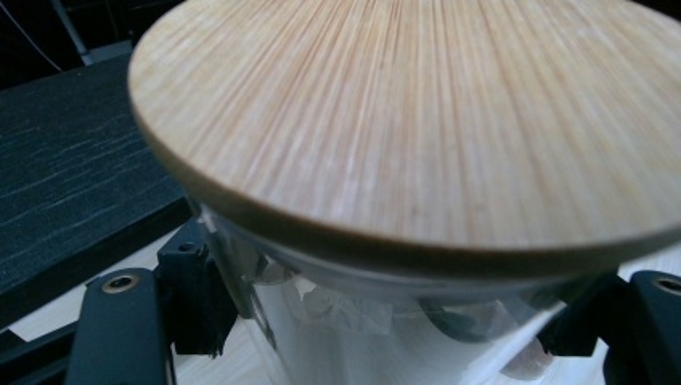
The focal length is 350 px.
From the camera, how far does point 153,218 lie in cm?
14.4

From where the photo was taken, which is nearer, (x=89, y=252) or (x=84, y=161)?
(x=89, y=252)

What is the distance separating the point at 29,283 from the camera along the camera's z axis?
123 mm

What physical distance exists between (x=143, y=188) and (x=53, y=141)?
7.8 cm

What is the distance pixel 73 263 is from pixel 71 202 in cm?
3.5

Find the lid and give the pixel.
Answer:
[418, 121]

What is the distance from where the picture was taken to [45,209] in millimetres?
148

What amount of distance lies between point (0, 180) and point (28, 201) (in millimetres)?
28

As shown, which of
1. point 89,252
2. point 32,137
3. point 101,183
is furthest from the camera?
point 32,137

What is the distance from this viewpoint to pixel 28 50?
5.233 ft

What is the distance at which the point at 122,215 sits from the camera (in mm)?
144

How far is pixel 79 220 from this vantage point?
0.143m

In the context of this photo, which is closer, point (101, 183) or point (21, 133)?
point (101, 183)

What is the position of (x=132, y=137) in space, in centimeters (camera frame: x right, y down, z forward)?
(-11.1, -3.0, 18.6)

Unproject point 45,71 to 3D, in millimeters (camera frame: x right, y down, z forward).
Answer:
(-1428, -589, 1674)

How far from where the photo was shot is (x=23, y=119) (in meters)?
0.206

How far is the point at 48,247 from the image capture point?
13.3cm
